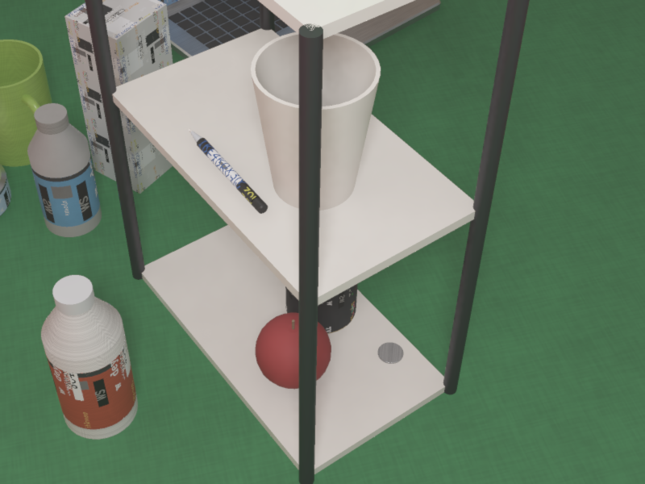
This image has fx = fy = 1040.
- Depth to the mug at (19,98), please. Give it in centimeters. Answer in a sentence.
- Looking through the camera, the mug at (19,98) is about 106.6 cm away.
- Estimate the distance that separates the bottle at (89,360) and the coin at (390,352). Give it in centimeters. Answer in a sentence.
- Measured point to point, the bottle at (89,360) and the coin at (390,352) are 27.8 cm apart.
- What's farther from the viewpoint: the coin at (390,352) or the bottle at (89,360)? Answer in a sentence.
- Of the coin at (390,352) and the bottle at (89,360), the camera is farther from the coin.
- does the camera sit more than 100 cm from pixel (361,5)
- no
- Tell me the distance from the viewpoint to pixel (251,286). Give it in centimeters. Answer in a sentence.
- The distance between the camera and pixel (251,286) comes out to 100.1 cm.
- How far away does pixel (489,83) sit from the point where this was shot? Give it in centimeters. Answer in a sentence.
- In this image, the depth of pixel (489,83) is roughly 123.9 cm.
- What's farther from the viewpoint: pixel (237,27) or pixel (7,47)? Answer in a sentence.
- Looking at pixel (237,27) and pixel (7,47), the one further back is pixel (237,27).
